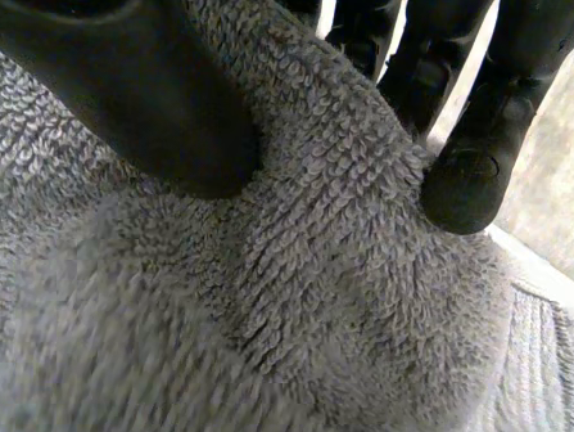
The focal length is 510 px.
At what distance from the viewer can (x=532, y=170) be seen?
516mm

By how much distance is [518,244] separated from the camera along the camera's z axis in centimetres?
51.9

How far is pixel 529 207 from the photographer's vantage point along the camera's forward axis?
0.519 metres

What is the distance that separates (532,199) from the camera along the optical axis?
51.7 centimetres

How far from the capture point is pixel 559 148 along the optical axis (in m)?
0.498

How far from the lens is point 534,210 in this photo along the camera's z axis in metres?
0.516
